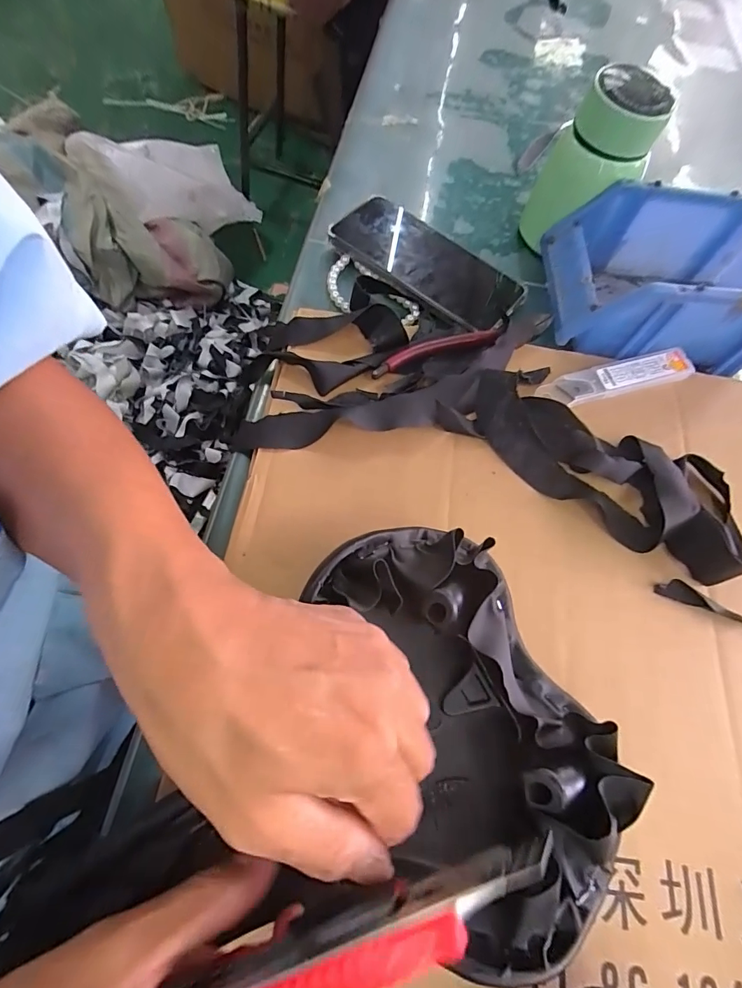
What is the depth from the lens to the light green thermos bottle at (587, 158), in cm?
36.4
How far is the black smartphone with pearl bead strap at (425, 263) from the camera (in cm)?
36.8
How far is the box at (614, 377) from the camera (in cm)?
33.4
